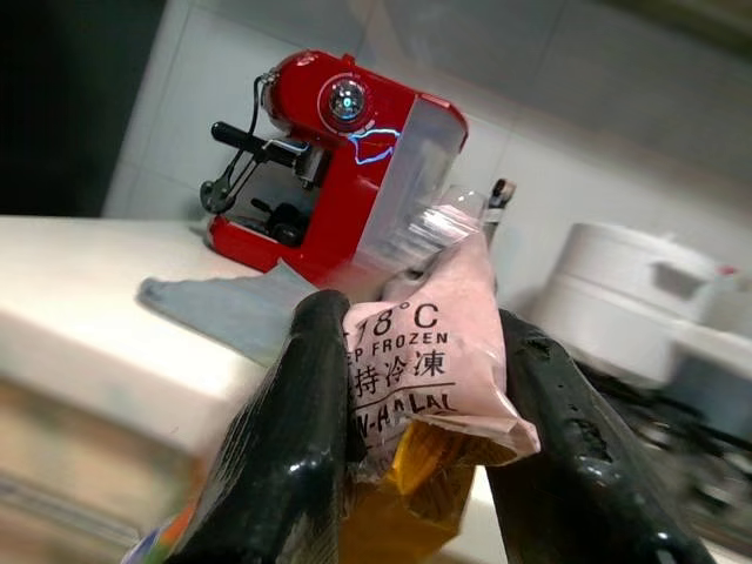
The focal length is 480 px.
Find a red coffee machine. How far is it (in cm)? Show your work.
Pixel: (371, 143)
Edges: (285, 260), (365, 69)
Size in pixels = √((365 - 285)² + (260 - 69)²) = 207 px
Actual size ≈ 23.7 cm
Depth = focal length × actual size / size in pixels = 480 × 23.7 / 207 = 55.0 cm
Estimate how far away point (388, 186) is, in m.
0.559
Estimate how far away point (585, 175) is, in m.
0.829
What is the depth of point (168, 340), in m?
0.275
